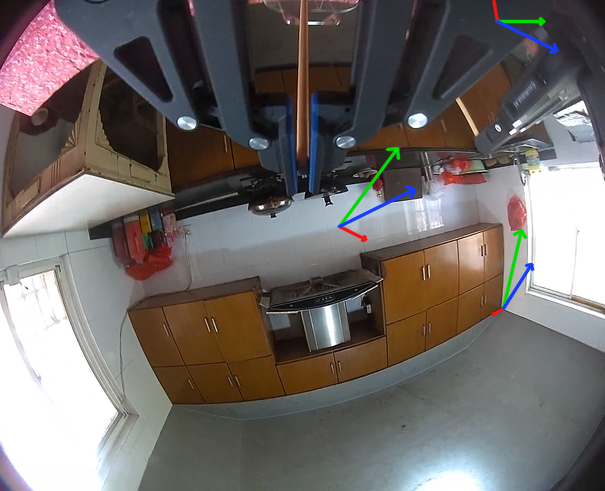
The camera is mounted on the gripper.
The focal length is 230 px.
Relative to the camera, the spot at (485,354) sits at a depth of 1.56 meters.
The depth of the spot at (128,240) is 1.31 meters.
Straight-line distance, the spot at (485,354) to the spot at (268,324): 2.12 meters.
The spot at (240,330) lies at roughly 1.49 meters from the camera.
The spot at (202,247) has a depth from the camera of 1.75 meters.
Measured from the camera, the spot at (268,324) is 1.72 meters away.
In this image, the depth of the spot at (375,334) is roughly 1.69 meters.
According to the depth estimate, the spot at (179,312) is 1.43 meters from the camera.
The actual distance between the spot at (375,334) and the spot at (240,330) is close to 1.03 meters.
